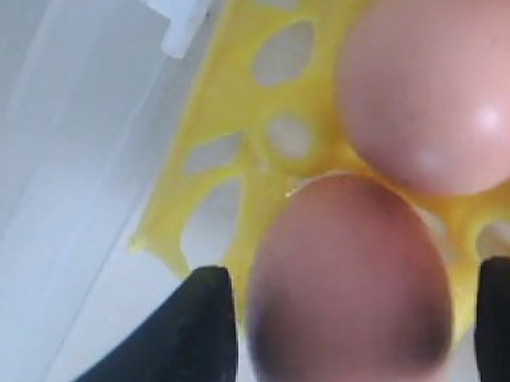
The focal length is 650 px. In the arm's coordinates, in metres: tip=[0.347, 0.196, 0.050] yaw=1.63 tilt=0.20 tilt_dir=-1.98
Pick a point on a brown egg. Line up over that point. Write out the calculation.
Brown egg: pixel (349, 321)
Going straight down, the gripper lands at: (354, 313)
Error right in the image ≈ 0.000 m
Error up in the image ≈ 0.006 m
Image right, in the arm's axes = (cos(yaw), sin(yaw)) = (cos(1.63), sin(1.63)) = (-0.059, 0.998)
Image up, in the arm's axes = (-sin(yaw), cos(yaw)) = (-0.998, -0.059)
Move = error right * image right + error up * image up = 0.000 * (-0.059, 0.998) + 0.006 * (-0.998, -0.059) = (-0.006, 0.000) m
Target = tip + move = (0.347, 0.196) + (-0.006, 0.000) = (0.341, 0.196) m
Length of the move = sqrt((-0.006)^2 + 0.000^2) = 0.006 m
Lined up before the move (within 0.02 m)? 0.006 < 0.02, so yes
